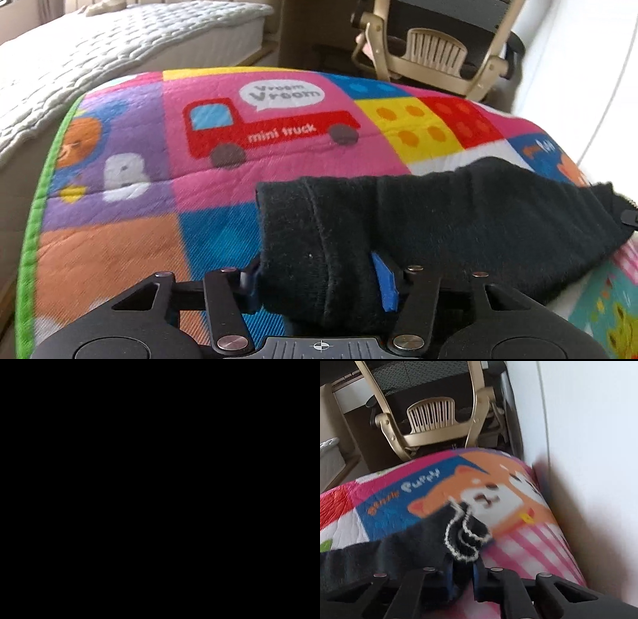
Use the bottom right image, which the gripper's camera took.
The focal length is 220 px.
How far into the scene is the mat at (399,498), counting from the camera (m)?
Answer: 0.289 metres.
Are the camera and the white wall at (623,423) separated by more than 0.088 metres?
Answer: Yes.
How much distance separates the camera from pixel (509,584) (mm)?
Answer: 80 millimetres.
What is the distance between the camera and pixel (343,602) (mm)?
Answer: 61 millimetres.
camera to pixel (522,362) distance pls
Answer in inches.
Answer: 17.1 inches.
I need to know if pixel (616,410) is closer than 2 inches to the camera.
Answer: No.
